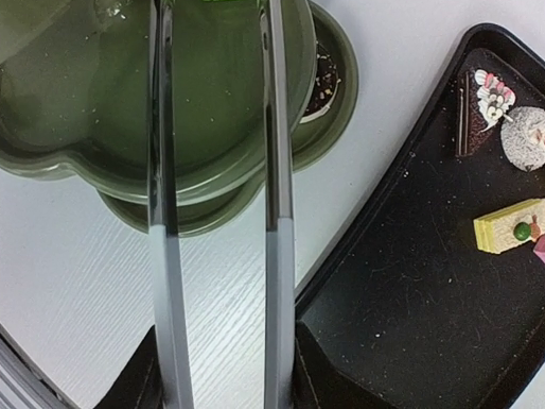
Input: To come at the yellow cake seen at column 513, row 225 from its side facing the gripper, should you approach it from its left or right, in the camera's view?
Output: left
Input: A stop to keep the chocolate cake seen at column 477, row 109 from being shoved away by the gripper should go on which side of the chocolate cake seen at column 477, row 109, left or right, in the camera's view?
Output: right
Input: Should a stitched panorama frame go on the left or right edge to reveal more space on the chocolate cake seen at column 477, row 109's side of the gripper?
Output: right
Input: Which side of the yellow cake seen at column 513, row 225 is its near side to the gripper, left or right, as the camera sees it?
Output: left
